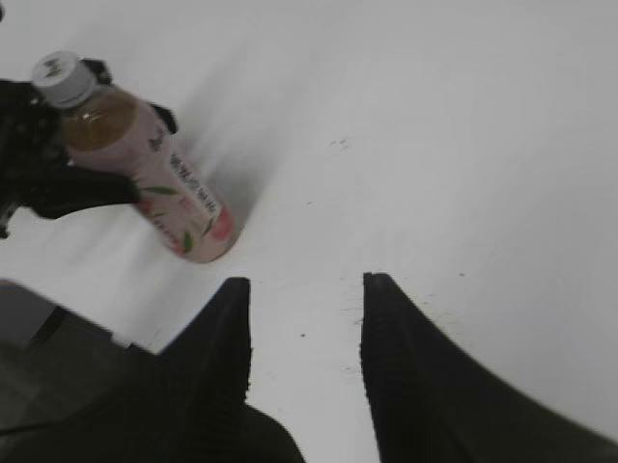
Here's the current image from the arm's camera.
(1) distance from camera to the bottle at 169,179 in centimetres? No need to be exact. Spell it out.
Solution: thirty-six centimetres
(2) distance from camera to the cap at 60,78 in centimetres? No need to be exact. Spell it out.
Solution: twenty-eight centimetres
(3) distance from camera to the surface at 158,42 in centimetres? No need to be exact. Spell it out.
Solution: sixty-four centimetres
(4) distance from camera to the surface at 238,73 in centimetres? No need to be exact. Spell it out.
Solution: fifty-eight centimetres
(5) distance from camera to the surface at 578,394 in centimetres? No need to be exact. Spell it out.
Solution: thirty-three centimetres
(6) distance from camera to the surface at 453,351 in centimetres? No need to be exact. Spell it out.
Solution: eight centimetres
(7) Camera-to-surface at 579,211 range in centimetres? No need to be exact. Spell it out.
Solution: forty-one centimetres
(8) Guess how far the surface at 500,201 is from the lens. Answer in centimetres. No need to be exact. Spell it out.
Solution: forty-three centimetres
